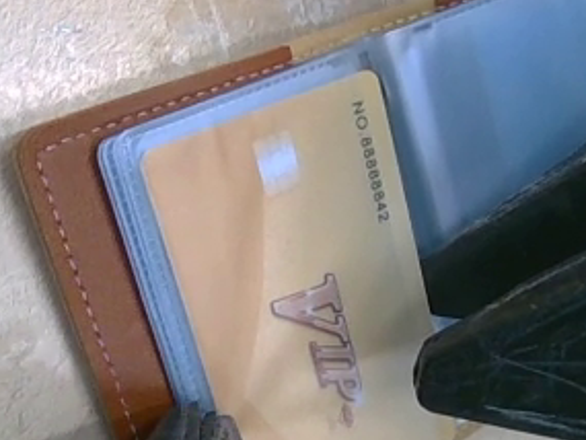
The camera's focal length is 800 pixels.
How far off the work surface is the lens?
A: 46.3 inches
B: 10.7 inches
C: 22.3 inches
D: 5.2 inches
D
